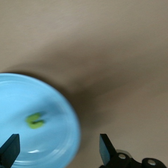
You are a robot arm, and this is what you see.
**Question:** Vertically, in the tool's frame, how far is it from the tool tip's line to the blue plate at (61, 101) (mm)? A rough figure will do.
**Answer:** up: 36 mm

**Question:** How far does the arm still need to advance before the fingertips are even with the blue plate at (61, 101) (mm)? A rough figure will do.
**Answer:** approx. 37 mm

